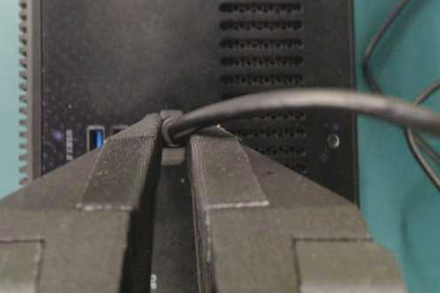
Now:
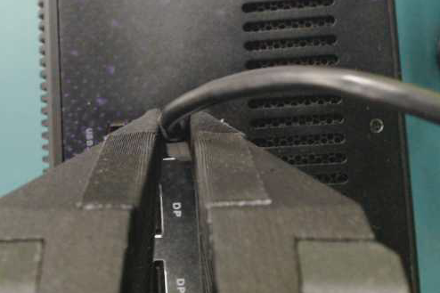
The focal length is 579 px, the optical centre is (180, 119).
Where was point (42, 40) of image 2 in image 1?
[23, 41]
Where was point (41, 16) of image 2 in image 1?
[23, 17]
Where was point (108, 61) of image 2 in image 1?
[90, 67]
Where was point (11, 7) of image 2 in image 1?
out of view
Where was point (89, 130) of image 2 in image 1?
[69, 132]
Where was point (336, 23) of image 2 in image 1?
[303, 46]
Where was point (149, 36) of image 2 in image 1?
[131, 45]
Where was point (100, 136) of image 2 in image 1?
[79, 138]
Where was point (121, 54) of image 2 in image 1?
[103, 61]
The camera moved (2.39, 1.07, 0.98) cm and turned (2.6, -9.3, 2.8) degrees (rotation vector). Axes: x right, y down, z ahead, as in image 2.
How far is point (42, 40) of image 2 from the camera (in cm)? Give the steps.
In image 1: (23, 41)
Lens distortion: small
With the camera's turn undone = (23, 41) rotated by (-2.6, 9.3, -2.8) degrees = (118, 75)
Shift in x = 118 - 42 = 76 px
Pixels from centre = 118 - 180 = -62 px
Depth = (focal length * move right - pixels from centre * move ahead) / shift = (579 * 2.39 - (-62) * 0.98) / 76 = (1383.81 - (-60.76)) / 76 = 1444.57 / 76 = 19.0 cm
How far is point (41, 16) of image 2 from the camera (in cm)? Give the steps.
In image 1: (23, 17)
Lens distortion: small
With the camera's turn undone = (23, 17) rotated by (-2.6, 9.3, -2.8) degrees = (117, 52)
Shift in x = 117 - 41 = 76 px
Pixels from centre = 117 - 180 = -63 px
Depth = (focal length * move right - pixels from centre * move ahead) / shift = (579 * 2.39 - (-63) * 0.98) / 76 = (1383.81 - (-61.74)) / 76 = 1445.55 / 76 = 19.0 cm
